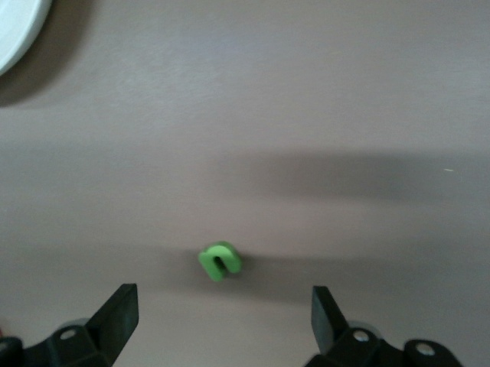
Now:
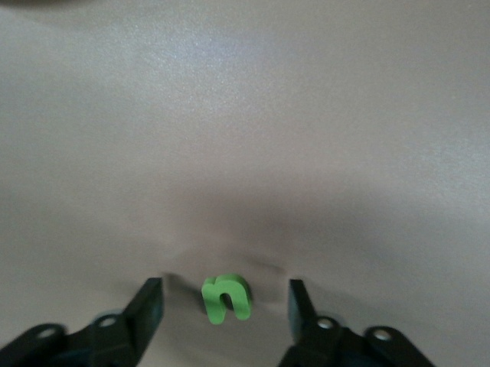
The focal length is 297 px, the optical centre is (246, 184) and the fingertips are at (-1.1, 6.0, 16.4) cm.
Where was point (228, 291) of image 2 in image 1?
[218, 255]
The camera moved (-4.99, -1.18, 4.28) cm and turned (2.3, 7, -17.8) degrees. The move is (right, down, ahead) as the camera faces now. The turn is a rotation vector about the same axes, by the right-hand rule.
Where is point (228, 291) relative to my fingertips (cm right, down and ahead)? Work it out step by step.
In image 1: (218, 255)
Lens distortion: small
With the camera's turn undone = (218, 255) rotated by (-2.3, -7, 17.8) degrees = (158, 251)
Parallax in x = 158 − 228 = -70 px
Pixels from centre = 158 − 246 = -88 px
Depth = (focal length × move right − pixels from centre × move ahead) ÷ parallax = (297 × (-4.99) − (-88) × 4.28) ÷ (-70) = (-1482.03 − (-376.64)) ÷ (-70) = -1105.39 ÷ (-70) = 15.8 cm
Right of the camera = (x − centre x) × depth ÷ focal length = (228 − 246) × 15.8 ÷ 297 = -1.0 cm
Down from the camera = (y − centre y) × depth ÷ focal length = (291 − 184) × 15.8 ÷ 297 = 5.7 cm
Offset = (right, down, depth) − fingertips = (-1.0, 5.7, 15.8) − (-1.1, 6.0, 16.4) = (0.1, -0.3, -0.6) cm
Between the fingers? yes
